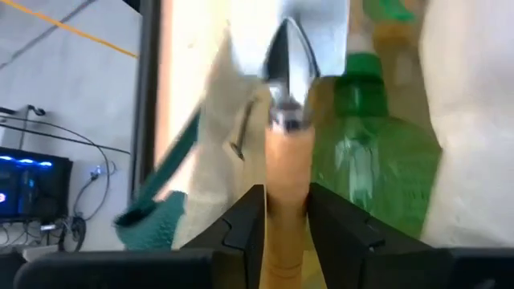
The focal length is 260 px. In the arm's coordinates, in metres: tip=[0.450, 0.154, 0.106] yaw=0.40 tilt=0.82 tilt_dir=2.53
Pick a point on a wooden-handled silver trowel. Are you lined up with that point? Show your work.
Wooden-handled silver trowel: pixel (291, 48)
Spot straight below the gripper: (341, 210)
Gap right in the image ≈ 0.022 m (measured in the arm's xy plane; from this camera angle, the point appears left of the landing spot)
Gap up in the image ≈ 0.036 m
Image right, in the arm's axes = (cos(yaw), sin(yaw)) = (cos(0.40), sin(0.40)) = (0.921, 0.389)
Image up, in the arm's axes = (-sin(yaw), cos(yaw)) = (-0.389, 0.921)
Move = gap right × image right + gap up × image up = 0.022 × (0.921, 0.389) + 0.036 × (-0.389, 0.921) = (0.006, 0.042) m
Target = tip + move = (0.450, 0.154) + (0.006, 0.042) = (0.456, 0.196) m
Distance to move = √(0.006² + 0.042²) = 0.042 m
Lined up (within 0.02 m)? 0.042 ≥ 0.02, so no
